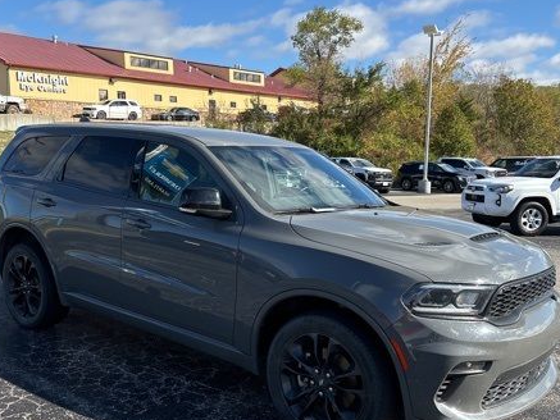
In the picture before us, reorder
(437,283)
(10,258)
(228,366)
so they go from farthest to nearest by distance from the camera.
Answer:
(10,258)
(228,366)
(437,283)

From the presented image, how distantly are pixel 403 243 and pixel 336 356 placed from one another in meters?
0.69

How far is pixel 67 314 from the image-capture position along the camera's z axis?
201 inches

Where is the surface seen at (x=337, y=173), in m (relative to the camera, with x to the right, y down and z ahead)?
(0.44, -0.28, 4.53)

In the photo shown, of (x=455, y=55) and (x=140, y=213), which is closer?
(x=140, y=213)

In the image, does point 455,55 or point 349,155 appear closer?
point 349,155

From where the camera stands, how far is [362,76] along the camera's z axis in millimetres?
37406

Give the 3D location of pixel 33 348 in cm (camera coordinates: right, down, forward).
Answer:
(-196, 111, 445)

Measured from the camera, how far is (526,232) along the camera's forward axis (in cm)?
1277

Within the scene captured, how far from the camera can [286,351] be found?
3.24 m

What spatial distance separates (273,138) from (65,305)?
2.16 meters

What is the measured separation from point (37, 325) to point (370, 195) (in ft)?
9.74

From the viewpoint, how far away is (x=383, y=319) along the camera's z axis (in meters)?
2.85

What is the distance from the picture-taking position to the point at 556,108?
67281 millimetres

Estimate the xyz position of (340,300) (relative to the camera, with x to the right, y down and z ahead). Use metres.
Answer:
(0.30, 0.46, 2.98)

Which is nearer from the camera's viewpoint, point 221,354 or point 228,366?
point 221,354

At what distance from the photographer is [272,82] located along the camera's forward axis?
62.2 metres

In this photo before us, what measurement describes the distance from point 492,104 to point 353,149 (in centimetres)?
2372

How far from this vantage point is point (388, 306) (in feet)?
9.32

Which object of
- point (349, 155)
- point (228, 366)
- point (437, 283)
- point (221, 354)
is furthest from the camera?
point (349, 155)

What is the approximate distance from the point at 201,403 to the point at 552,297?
7.21 ft

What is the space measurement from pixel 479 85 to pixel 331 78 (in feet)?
92.3

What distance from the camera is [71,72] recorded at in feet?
140
